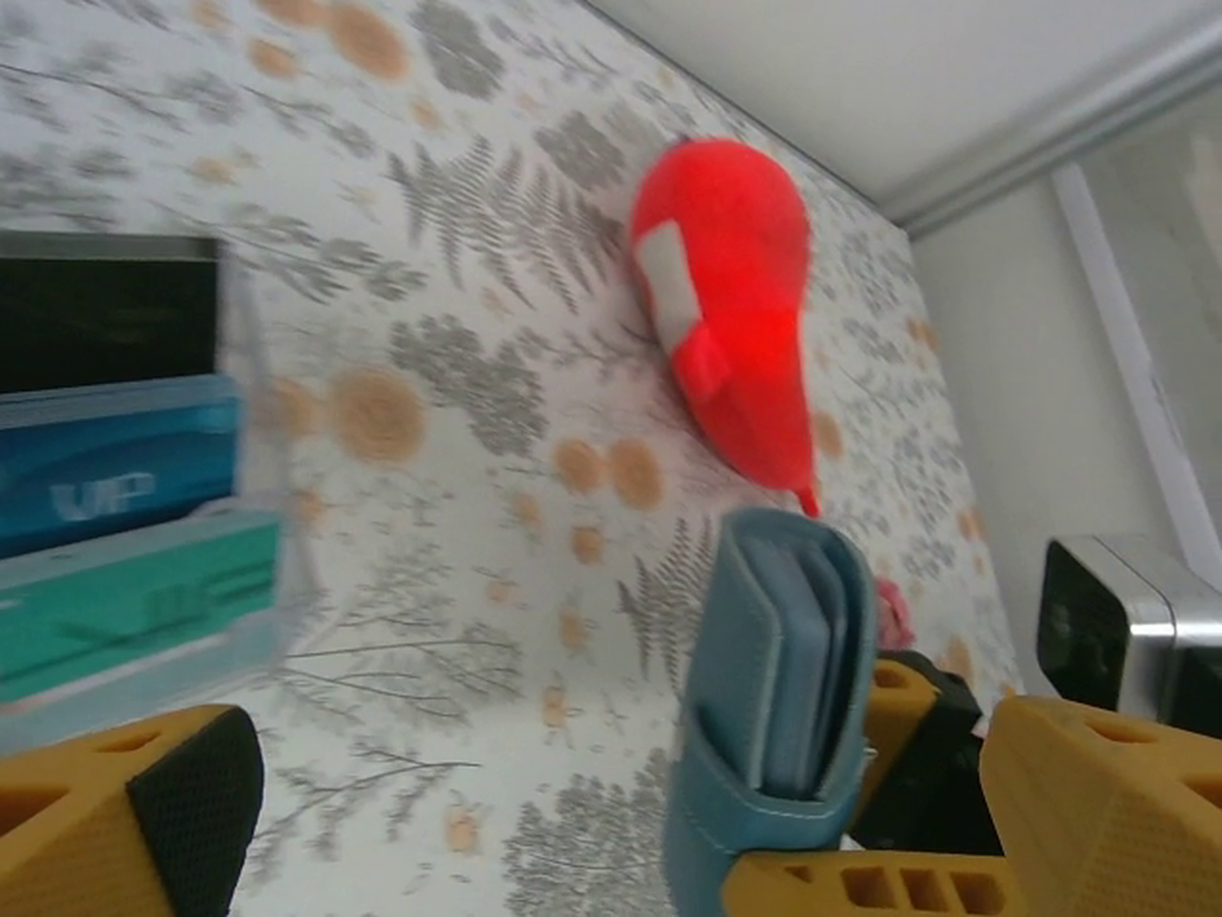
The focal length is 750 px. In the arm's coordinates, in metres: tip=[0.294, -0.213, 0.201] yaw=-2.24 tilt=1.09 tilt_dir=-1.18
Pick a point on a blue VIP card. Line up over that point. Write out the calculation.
Blue VIP card: pixel (104, 459)
Where the gripper would land: (183, 785)
Error right in the picture ≈ -0.048 m
Error up in the picture ≈ 0.074 m
Picture right, in the arm's axes = (cos(yaw), sin(yaw)) = (cos(-2.24), sin(-2.24)) = (-0.620, -0.784)
Picture up, in the arm's axes = (-sin(yaw), cos(yaw)) = (0.784, -0.620)
Move = error right × picture right + error up × picture up = -0.048 × (-0.620, -0.784) + 0.074 × (0.784, -0.620) = (0.088, -0.008) m
New position = tip + move = (0.294, -0.213) + (0.088, -0.008) = (0.382, -0.221) m
Length of the move = √(0.088² + (-0.008)²) = 0.088 m
Lined up before moving (within 0.02 m)? 0.088 ≥ 0.02, so no
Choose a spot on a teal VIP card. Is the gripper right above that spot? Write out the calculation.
Teal VIP card: pixel (111, 602)
Where the gripper would land: (183, 785)
Error right in the picture ≈ -0.036 m
Error up in the picture ≈ 0.041 m
Picture right, in the arm's axes = (cos(yaw), sin(yaw)) = (cos(-2.24), sin(-2.24)) = (-0.620, -0.784)
Picture up, in the arm's axes = (-sin(yaw), cos(yaw)) = (0.784, -0.620)
Move = error right × picture right + error up × picture up = -0.036 × (-0.620, -0.784) + 0.041 × (0.784, -0.620) = (0.054, 0.003) m
New position = tip + move = (0.294, -0.213) + (0.054, 0.003) = (0.348, -0.210) m
Length of the move = √(0.054² + 0.003²) = 0.054 m
Lined up (within 0.02 m)? 0.054 ≥ 0.02, so no
